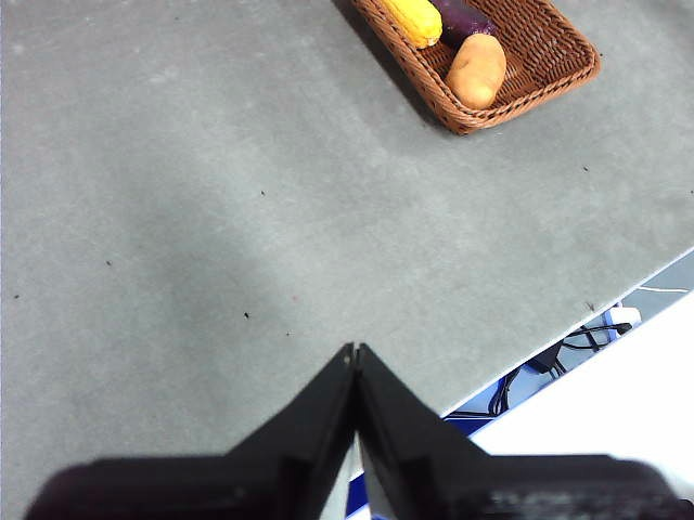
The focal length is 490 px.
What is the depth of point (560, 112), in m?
0.558
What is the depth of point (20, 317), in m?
0.388
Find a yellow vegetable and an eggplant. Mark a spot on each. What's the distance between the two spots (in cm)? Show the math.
Yellow vegetable: at (478, 69), depth ≈ 50.4 cm
Eggplant: at (463, 21), depth ≈ 55.3 cm
Offset across the image ≈ 7.4 cm
Depth offset = 55.3 − 50.4 = 4.9 cm
Distance = √(offset across the image² + depth offset²) = √(7.4² + 4.9²) = 8.9 cm
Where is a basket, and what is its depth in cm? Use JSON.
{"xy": [550, 59], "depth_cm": 54.6}
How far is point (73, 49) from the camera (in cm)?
49.6
